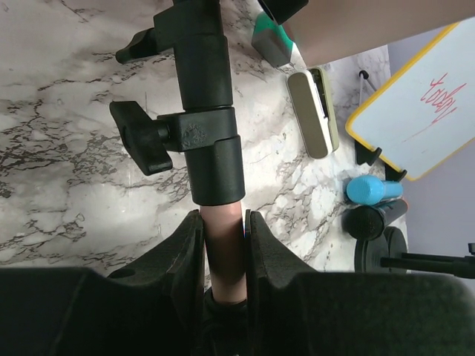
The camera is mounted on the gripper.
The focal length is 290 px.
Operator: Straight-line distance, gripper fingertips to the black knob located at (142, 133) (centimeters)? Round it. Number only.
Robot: 6
